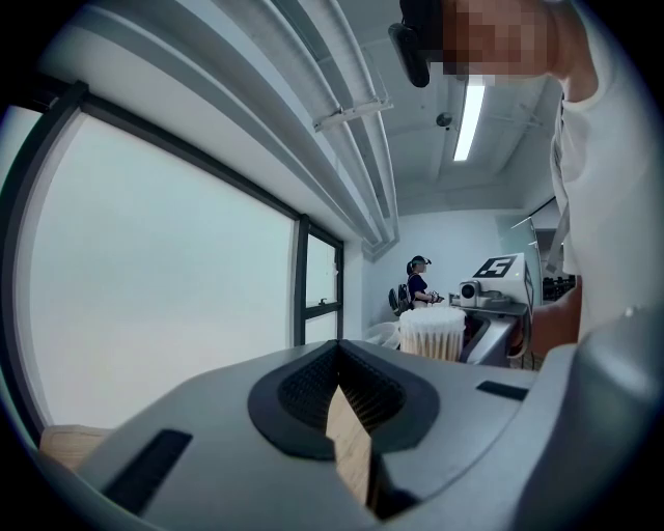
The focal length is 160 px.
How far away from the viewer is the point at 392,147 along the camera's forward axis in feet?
7.213

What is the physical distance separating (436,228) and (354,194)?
1986 mm

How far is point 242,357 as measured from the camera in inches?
32.74

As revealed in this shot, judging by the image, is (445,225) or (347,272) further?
(445,225)

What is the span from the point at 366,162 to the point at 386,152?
5.611 feet

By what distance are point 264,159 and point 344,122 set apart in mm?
496

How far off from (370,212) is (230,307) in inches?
65.32

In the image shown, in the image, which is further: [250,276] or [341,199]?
[341,199]

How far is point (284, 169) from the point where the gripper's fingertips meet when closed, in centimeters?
96.2

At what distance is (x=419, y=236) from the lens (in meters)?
2.668

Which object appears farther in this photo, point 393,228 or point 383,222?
point 393,228

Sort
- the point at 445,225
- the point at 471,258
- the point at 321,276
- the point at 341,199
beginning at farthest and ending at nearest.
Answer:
the point at 445,225, the point at 471,258, the point at 321,276, the point at 341,199

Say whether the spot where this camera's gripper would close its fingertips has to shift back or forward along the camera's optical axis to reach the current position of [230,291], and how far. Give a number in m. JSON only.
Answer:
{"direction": "forward", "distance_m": 0.720}

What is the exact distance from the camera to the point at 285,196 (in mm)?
1100

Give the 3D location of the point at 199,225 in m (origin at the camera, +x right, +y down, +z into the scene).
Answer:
(-0.717, -0.205, 0.674)

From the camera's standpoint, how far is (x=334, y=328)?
6.426 feet

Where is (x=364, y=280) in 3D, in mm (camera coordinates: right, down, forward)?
(437, 239, 2203)

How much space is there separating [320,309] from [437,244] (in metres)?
2.344

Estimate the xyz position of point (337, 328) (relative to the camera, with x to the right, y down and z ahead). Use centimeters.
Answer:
(4.9, 87.6, 203.4)

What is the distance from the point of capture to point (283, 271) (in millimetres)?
1267

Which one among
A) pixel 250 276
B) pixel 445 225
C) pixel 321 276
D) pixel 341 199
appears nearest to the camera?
pixel 250 276

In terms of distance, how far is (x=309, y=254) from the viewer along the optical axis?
5.118 feet

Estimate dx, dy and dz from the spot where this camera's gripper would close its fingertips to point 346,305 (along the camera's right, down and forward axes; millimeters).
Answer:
(151, 504, 1939)

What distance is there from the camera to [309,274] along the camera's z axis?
1.546 metres

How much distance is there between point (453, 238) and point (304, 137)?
111.19 inches

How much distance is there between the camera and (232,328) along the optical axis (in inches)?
31.95

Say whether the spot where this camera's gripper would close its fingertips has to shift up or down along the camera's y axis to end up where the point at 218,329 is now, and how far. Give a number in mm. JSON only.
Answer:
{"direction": "down", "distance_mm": 316}
